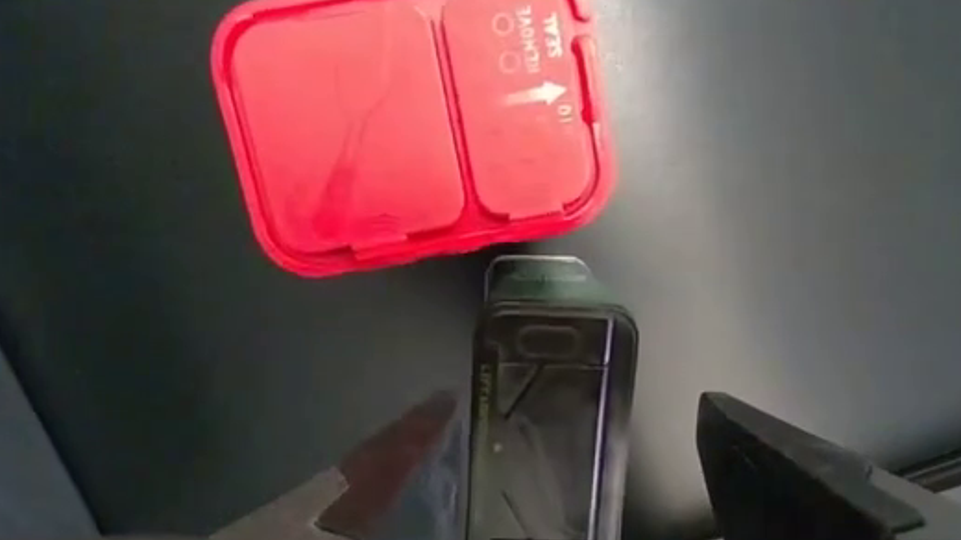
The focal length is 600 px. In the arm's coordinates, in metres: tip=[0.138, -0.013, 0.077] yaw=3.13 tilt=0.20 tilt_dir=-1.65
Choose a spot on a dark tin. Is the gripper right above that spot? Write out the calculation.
Dark tin: pixel (559, 333)
Spot straight below the gripper: (582, 410)
Offset right in the image ≈ -0.004 m
Offset up in the image ≈ 0.014 m
Image right, in the arm's axes = (cos(yaw), sin(yaw)) = (cos(3.13), sin(3.13)) = (-1.000, 0.012)
Image up, in the arm's axes = (-sin(yaw), cos(yaw)) = (-0.012, -1.000)
Move = offset right × image right + offset up × image up = -0.004 × (-1.000, 0.012) + 0.014 × (-0.012, -1.000) = (0.004, -0.014) m
Goal = tip + move = (0.138, -0.013) + (0.004, -0.014) = (0.142, -0.027) m
Length of the move = √(0.004² + (-0.014)²) = 0.015 m
Lined up (within 0.02 m)? 0.015 < 0.02, so yes
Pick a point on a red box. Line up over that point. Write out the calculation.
Red box: pixel (411, 95)
Spot straight below the gripper: (582, 410)
Offset right in the image ≈ -0.030 m
Offset up in the image ≈ 0.055 m
Image right, in the arm's axes = (cos(yaw), sin(yaw)) = (cos(3.13), sin(3.13)) = (-1.000, 0.012)
Image up, in the arm's axes = (-sin(yaw), cos(yaw)) = (-0.012, -1.000)
Move = offset right × image right + offset up × image up = -0.030 × (-1.000, 0.012) + 0.055 × (-0.012, -1.000) = (0.029, -0.055) m
Goal = tip + move = (0.138, -0.013) + (0.029, -0.055) = (0.167, -0.068) m
Length of the move = √(0.029² + (-0.055)²) = 0.062 m
Already lined up (within 0.02 m)? 0.062 ≥ 0.02, so no
